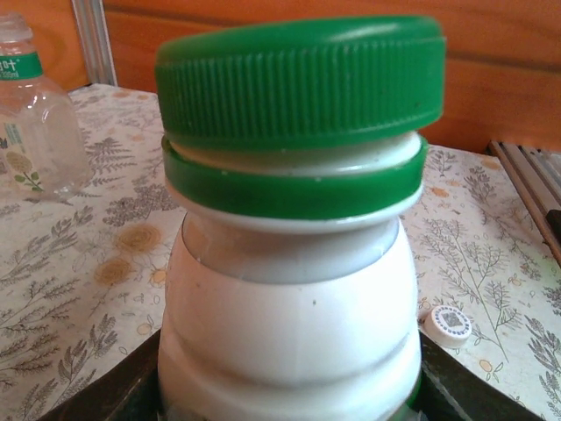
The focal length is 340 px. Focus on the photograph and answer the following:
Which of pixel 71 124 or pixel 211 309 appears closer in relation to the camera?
pixel 211 309

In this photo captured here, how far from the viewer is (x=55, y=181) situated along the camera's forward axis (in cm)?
33.1

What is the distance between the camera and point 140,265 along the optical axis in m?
0.280

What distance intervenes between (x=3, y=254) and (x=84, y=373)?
14.3 centimetres

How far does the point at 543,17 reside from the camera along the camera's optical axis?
46.2cm

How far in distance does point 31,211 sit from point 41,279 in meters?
0.097

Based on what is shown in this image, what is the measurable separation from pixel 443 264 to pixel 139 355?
0.306 metres

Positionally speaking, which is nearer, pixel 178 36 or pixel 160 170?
pixel 160 170

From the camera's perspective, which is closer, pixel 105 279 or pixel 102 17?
pixel 105 279

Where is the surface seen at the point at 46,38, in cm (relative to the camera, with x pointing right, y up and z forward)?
(-39.4, 28.9, 57.0)

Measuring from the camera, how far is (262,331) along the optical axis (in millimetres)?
47

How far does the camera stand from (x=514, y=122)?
0.542 metres

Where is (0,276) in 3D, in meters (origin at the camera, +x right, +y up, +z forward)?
(-0.214, -0.051, 0.259)

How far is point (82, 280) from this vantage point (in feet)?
0.861

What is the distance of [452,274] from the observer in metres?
0.304

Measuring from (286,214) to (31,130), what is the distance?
337mm

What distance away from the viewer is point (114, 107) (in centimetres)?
54.8

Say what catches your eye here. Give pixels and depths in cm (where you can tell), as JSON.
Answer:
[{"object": "small clear bottle", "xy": [35, 114]}, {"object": "white bottle", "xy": [289, 324], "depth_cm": 4.7}, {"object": "dark green cap", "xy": [298, 83], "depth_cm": 4.1}]
